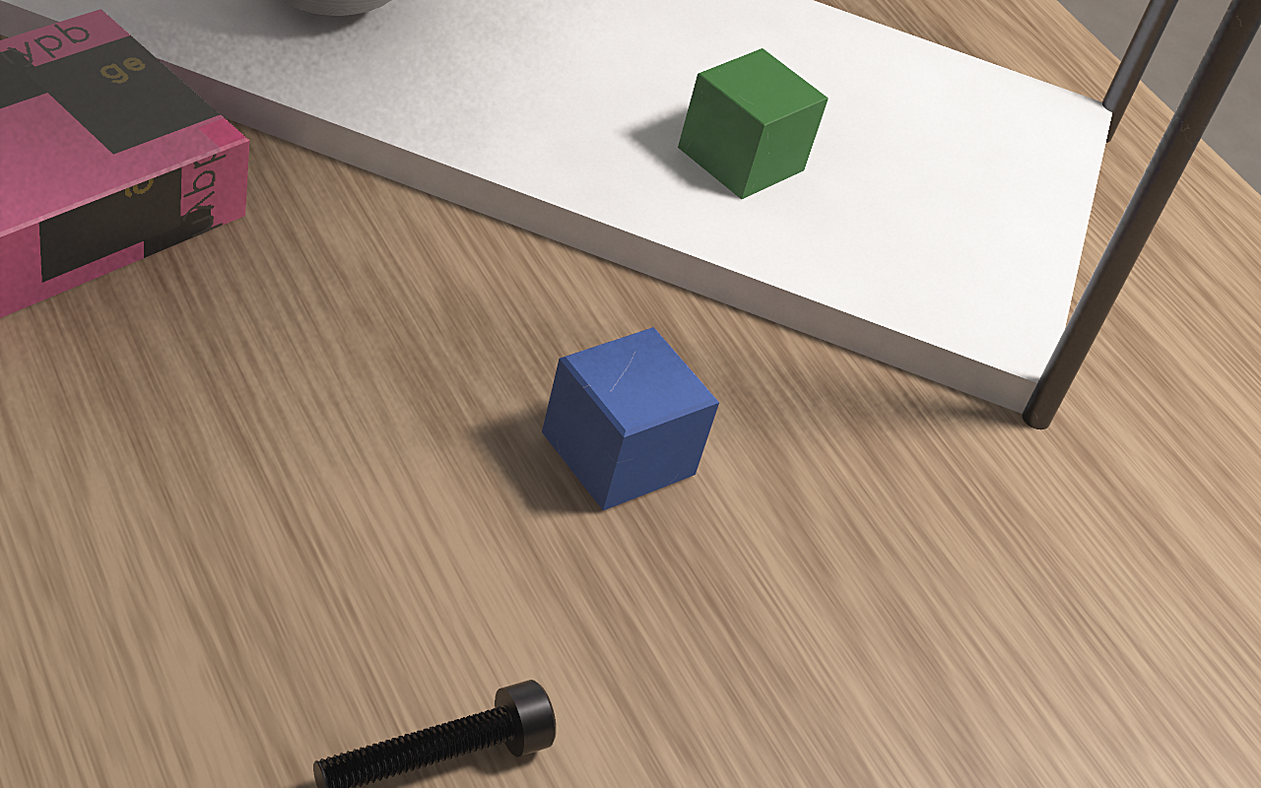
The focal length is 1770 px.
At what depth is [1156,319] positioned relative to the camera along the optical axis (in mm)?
539

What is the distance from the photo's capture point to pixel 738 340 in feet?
1.623

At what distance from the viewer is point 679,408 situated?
42.9cm

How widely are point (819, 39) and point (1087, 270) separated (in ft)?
0.390

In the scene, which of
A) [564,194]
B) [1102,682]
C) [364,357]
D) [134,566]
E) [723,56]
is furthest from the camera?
[723,56]

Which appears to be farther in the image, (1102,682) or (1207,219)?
(1207,219)

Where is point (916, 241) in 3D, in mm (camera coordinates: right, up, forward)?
(84, 45, 522)

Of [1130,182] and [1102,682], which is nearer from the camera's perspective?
[1102,682]

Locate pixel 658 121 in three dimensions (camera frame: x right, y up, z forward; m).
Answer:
(0.009, 0.083, 0.539)

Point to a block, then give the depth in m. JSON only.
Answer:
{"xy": [752, 122], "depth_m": 0.503}

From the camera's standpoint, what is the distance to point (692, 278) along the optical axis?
502 mm

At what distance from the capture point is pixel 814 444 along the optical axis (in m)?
0.471

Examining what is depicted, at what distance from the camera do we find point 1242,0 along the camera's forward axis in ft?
1.303

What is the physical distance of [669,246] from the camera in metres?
0.498

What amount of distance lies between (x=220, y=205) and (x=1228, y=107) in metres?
2.116

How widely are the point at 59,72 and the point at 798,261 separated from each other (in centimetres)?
20.9

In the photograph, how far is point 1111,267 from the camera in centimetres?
45.2

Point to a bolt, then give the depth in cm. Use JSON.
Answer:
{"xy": [505, 723], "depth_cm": 37.8}

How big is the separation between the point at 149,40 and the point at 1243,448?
0.338 meters
